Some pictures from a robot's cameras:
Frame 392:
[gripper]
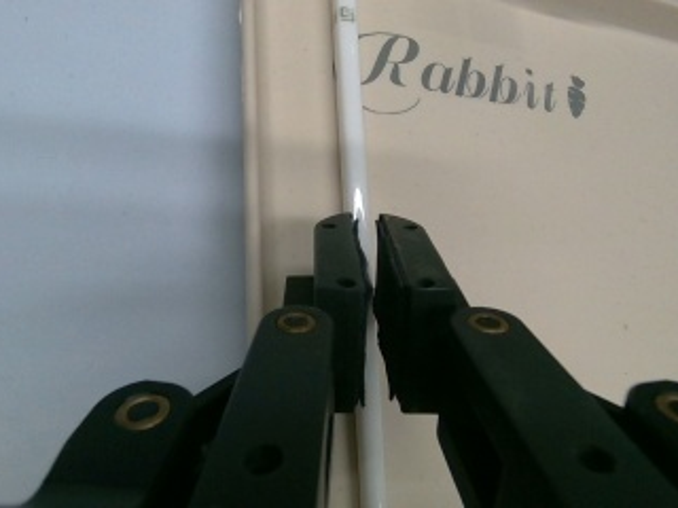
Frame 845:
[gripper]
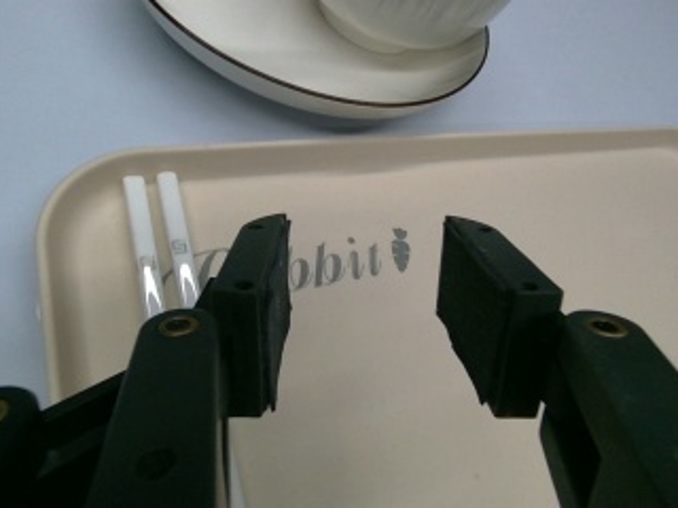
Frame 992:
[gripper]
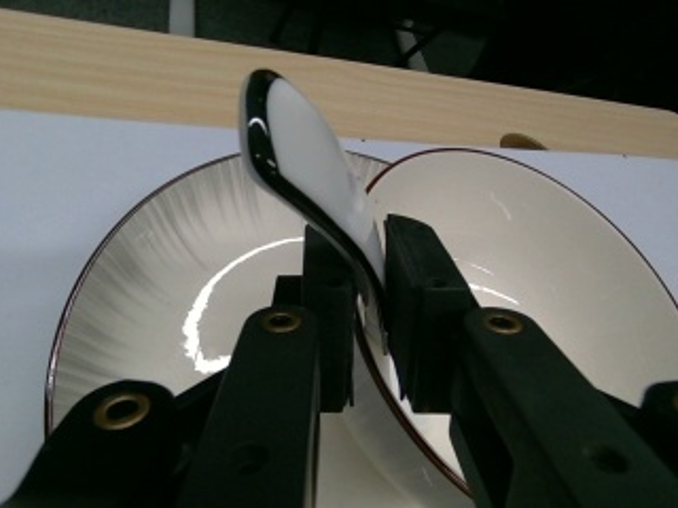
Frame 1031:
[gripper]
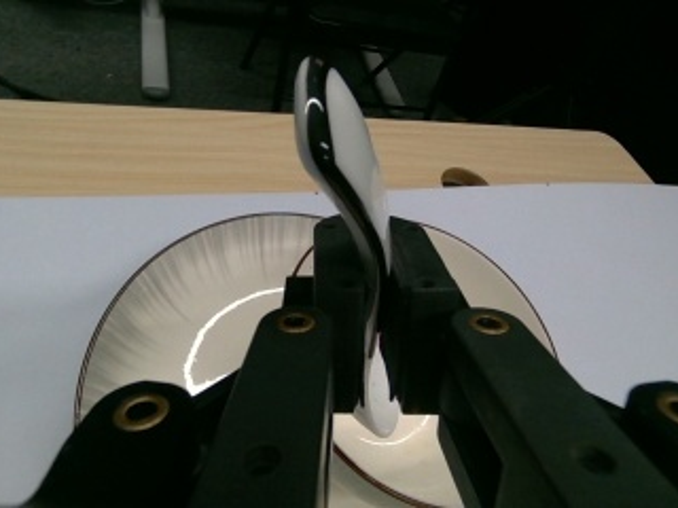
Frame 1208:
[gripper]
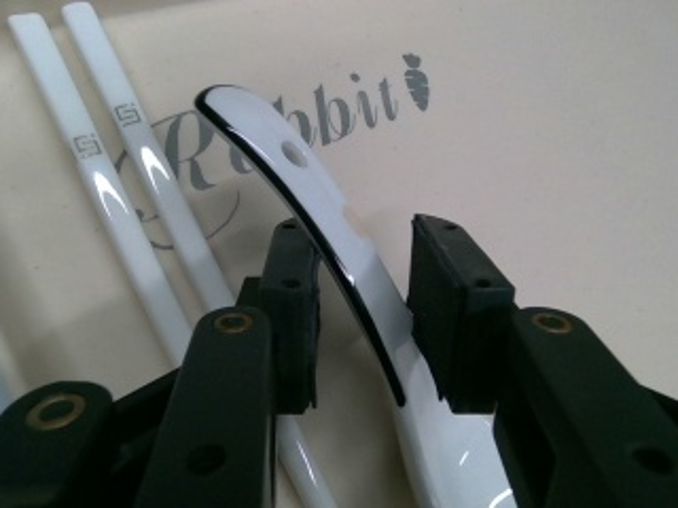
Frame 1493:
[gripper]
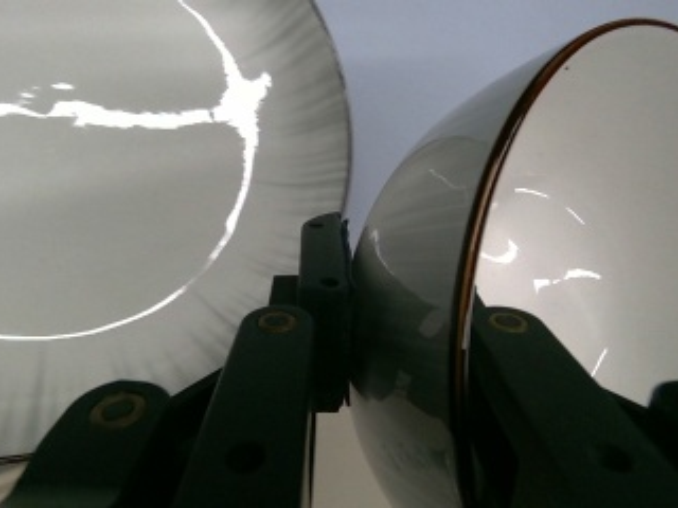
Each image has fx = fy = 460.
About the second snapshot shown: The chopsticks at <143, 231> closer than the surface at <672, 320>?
yes
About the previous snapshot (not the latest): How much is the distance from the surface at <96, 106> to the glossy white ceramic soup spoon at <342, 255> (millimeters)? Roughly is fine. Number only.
67
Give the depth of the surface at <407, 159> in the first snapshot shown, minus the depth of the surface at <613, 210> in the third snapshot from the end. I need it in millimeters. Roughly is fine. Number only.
-252
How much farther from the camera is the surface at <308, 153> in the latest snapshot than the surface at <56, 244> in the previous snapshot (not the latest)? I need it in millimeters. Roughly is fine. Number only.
69
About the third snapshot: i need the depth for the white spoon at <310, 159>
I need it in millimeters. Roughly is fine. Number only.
81
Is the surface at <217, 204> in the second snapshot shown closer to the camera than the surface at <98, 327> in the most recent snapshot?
no
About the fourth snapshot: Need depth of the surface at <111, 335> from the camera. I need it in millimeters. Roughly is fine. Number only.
184
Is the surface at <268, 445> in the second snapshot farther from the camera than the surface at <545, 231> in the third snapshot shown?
no
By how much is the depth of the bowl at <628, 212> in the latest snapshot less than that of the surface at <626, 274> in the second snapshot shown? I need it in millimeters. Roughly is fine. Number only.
94
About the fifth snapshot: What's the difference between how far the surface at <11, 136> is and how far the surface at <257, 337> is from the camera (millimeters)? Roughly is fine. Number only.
29
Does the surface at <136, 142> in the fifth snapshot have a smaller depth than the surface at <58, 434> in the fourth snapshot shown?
yes
